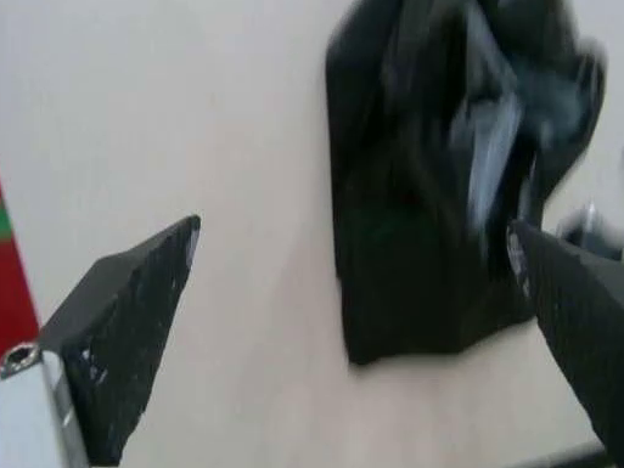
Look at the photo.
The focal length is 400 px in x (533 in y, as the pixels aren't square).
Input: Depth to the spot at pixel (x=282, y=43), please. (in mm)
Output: 460mm
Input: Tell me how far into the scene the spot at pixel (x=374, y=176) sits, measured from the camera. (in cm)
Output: 48.6cm
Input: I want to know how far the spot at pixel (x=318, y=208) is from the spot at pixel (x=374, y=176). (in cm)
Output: 8.4cm
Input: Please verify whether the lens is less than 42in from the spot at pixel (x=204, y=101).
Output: yes
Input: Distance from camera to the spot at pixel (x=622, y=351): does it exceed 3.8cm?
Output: yes
